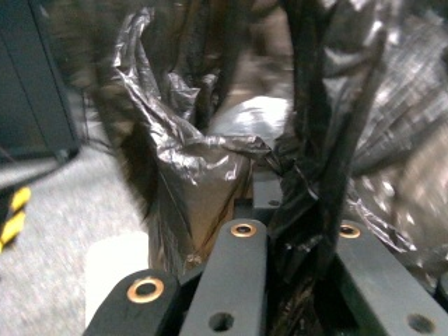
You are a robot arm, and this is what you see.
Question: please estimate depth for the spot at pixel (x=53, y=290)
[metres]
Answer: 1.119 m

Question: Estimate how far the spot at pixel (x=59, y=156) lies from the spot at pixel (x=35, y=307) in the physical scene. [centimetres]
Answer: 80.3 cm

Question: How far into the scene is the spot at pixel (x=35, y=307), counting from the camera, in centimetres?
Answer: 107.2 cm

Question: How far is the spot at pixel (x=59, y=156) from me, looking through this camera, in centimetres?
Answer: 163.9 cm

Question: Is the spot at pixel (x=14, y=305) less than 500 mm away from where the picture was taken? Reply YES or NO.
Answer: NO

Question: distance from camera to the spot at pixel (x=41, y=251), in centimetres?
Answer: 124.0 cm

